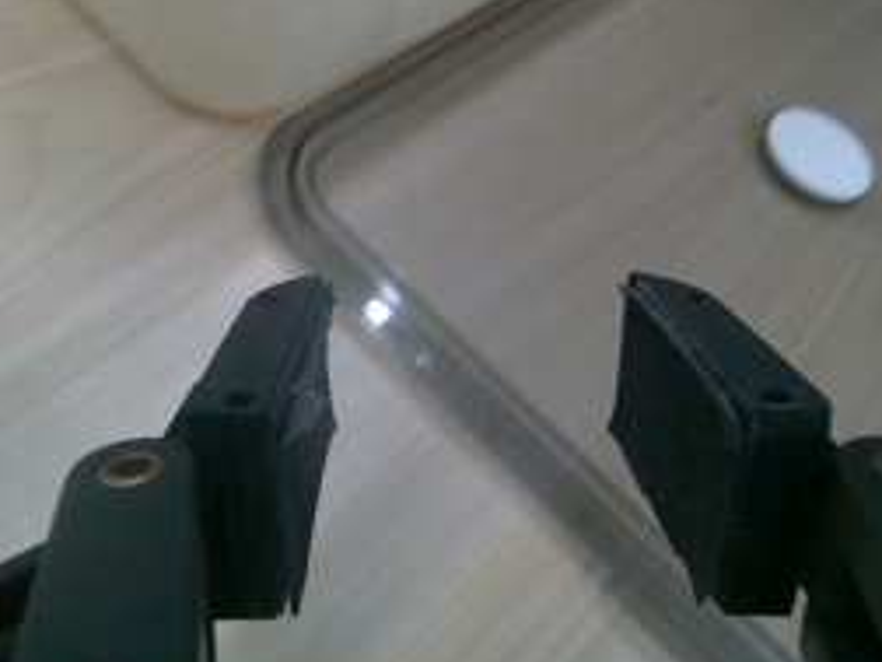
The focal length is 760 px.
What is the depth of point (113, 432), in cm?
14.9
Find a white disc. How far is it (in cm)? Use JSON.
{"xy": [817, 152], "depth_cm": 23.2}
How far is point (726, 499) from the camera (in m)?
0.073
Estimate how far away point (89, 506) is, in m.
0.061
